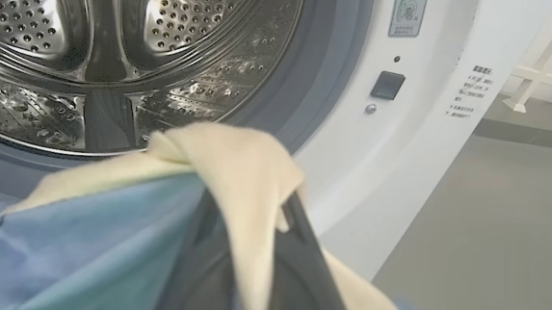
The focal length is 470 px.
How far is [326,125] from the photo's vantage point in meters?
0.360

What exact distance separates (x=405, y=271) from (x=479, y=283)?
6.13 inches

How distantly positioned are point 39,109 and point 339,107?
375mm

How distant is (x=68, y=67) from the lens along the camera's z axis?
0.584 m

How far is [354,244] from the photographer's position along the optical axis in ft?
1.457

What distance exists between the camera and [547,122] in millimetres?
1561

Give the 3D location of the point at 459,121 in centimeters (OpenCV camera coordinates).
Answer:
(14.2, -2.6, 38.0)

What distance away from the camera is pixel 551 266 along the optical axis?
1.060 meters

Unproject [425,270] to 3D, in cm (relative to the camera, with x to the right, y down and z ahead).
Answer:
(26.8, 20.4, 91.6)

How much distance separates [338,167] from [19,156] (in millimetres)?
243

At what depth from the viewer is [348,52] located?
0.315m

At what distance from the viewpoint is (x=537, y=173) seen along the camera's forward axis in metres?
1.400

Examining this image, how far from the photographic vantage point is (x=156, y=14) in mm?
577

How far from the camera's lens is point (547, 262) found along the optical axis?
1.067 m

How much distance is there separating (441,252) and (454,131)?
64.9cm

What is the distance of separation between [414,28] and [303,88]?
85mm

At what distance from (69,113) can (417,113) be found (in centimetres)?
40.0

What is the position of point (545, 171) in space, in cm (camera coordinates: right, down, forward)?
(77.2, 4.6, 141.6)
